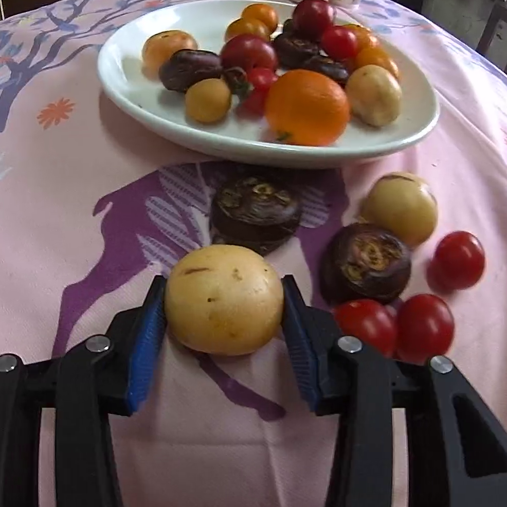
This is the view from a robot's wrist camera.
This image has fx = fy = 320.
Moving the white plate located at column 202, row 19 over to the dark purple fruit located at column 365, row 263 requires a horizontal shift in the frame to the right.
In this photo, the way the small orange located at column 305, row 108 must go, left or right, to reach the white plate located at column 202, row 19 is left.
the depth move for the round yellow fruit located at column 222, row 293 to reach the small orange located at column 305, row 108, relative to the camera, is farther
